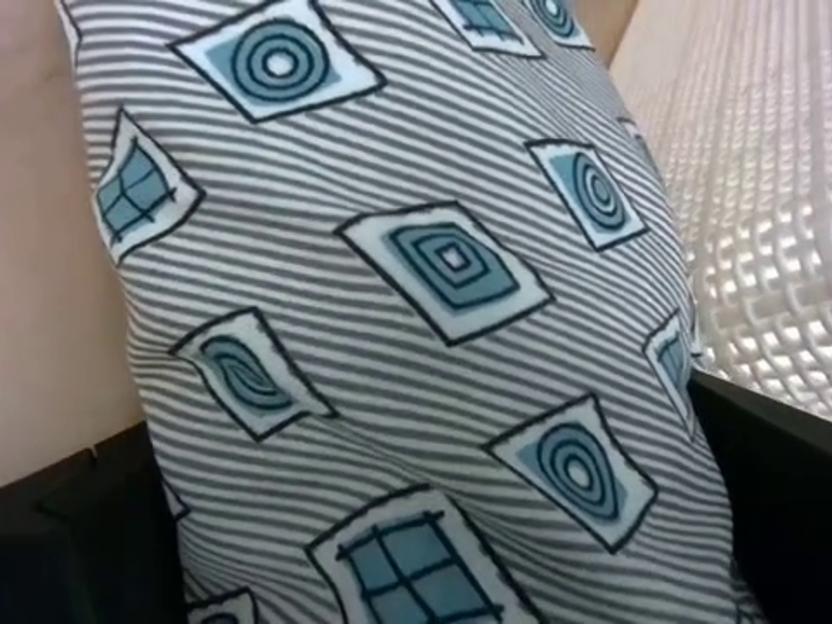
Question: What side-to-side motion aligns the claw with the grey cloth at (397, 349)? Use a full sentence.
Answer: The horizontal offset in the image from the tool tip to the grey cloth at (397, 349) is 0.6 inches to the left.

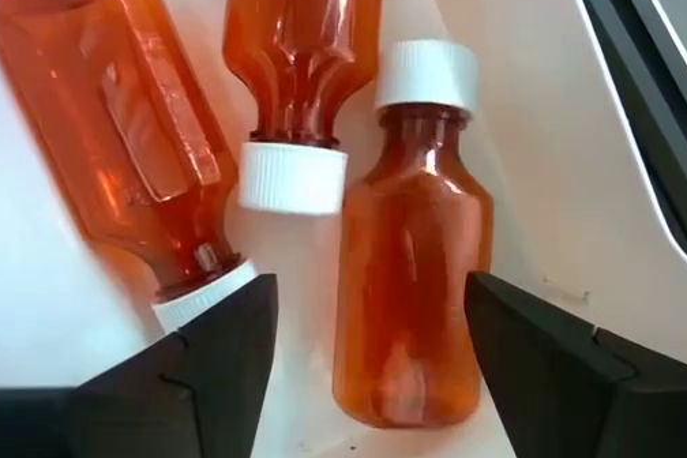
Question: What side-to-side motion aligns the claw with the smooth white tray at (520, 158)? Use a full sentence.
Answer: The horizontal offset in the image from the tool tip to the smooth white tray at (520, 158) is 1.7 inches to the right.

